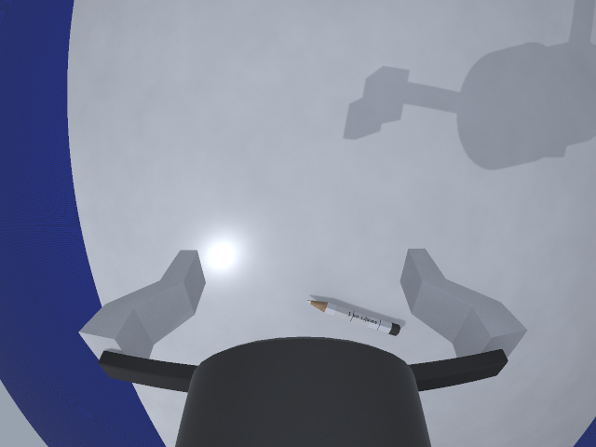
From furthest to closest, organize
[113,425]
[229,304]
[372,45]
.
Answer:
1. [113,425]
2. [229,304]
3. [372,45]

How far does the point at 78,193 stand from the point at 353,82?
0.940 feet

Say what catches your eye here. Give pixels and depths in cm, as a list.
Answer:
- pencil (357, 317): 23.4 cm

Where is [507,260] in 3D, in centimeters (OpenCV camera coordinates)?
(18.0, 3.1, 21.1)

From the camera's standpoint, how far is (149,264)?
262 millimetres

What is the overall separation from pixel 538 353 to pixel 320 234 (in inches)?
10.95

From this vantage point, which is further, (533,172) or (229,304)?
(229,304)

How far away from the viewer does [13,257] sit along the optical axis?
138.4 cm

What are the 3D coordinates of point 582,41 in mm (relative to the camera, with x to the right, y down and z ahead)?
(257, -165, 144)

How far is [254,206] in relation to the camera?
231 millimetres

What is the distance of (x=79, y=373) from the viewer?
1.566 meters

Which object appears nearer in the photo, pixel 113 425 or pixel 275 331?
pixel 275 331

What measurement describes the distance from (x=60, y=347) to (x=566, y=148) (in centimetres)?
254.0

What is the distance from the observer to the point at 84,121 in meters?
0.234

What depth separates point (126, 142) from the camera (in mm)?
232

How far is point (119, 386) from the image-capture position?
1.487 metres

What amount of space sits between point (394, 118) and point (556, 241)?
0.615 ft

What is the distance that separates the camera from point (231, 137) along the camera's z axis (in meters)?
0.219
